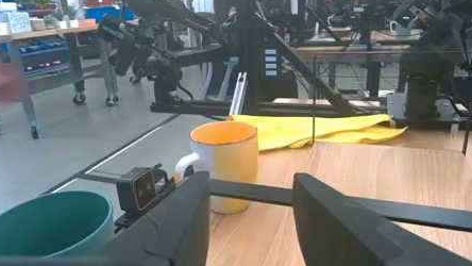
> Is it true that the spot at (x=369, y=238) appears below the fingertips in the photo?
yes
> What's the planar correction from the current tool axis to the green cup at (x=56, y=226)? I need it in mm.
left by 144 / down by 108
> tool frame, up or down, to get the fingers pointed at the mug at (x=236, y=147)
down
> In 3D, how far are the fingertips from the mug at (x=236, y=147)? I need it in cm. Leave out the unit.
30.0
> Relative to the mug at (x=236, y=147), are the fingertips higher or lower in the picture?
lower
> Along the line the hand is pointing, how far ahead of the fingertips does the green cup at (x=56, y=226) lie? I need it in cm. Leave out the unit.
13.5
